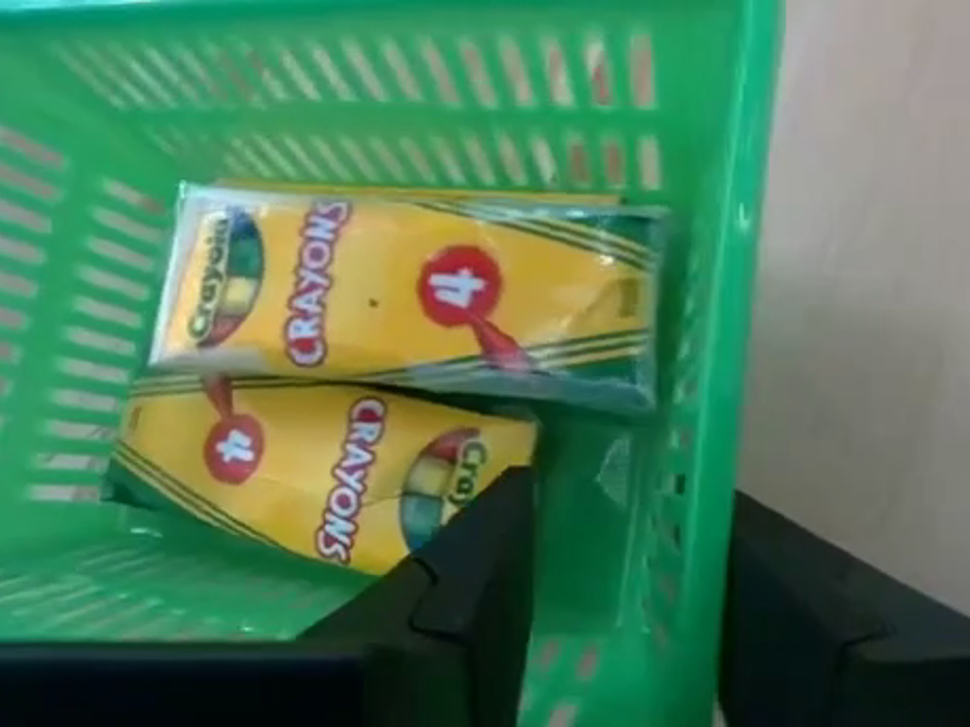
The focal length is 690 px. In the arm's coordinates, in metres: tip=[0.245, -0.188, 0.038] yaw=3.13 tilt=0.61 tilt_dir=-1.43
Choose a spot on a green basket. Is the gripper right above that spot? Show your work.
Green basket: pixel (94, 102)
Spot straight below the gripper: (603, 517)
Gap right in the picture ≈ -0.104 m
Gap up in the picture ≈ 0.086 m
Picture right, in the arm's axes = (cos(yaw), sin(yaw)) = (cos(3.13), sin(3.13)) = (-1.000, 0.012)
Picture up, in the arm's axes = (-sin(yaw), cos(yaw)) = (-0.012, -1.000)
Move = gap right · picture right + gap up · picture up = -0.104 · (-1.000, 0.012) + 0.086 · (-0.012, -1.000) = (0.103, -0.087) m
Target = tip + move = (0.245, -0.188) + (0.103, -0.087) = (0.348, -0.275) m
Distance to move = √(0.103² + (-0.087)²) = 0.135 m
Lined up (within 0.02 m)? 0.135 ≥ 0.02, so no
